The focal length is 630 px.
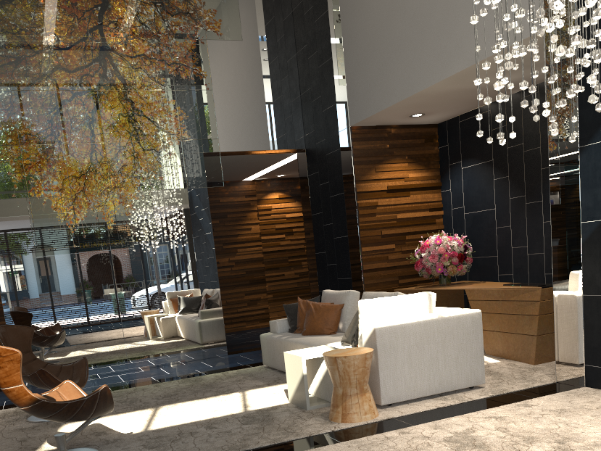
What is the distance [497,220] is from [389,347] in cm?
345

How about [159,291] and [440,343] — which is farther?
[159,291]

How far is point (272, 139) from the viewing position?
9316 mm

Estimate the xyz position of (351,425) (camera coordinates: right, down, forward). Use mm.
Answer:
(378, 1450, 4412)

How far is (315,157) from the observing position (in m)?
9.22

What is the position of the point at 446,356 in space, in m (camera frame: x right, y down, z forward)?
(1.20, 1.06, 5.06)

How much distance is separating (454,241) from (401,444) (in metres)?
4.09

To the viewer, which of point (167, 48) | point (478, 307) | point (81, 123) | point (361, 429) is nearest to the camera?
point (361, 429)

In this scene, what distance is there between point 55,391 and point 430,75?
15.2 feet

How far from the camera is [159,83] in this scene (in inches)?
307

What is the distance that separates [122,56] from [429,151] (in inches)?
157

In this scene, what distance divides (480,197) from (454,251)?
36.8 inches

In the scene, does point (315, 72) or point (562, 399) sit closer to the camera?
point (562, 399)

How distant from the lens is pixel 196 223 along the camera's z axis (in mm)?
8759

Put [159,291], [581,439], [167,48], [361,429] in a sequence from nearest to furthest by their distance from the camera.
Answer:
1. [581,439]
2. [361,429]
3. [167,48]
4. [159,291]

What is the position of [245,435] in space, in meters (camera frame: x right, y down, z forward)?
(-0.41, 1.53, 4.42)

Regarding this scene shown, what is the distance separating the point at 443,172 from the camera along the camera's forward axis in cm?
868

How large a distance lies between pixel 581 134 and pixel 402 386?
231 centimetres

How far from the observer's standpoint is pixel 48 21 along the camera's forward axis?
7.38 metres

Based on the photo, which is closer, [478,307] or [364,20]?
[478,307]

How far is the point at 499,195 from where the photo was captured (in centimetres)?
769

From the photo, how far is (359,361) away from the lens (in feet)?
14.9

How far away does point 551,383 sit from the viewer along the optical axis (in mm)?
5168
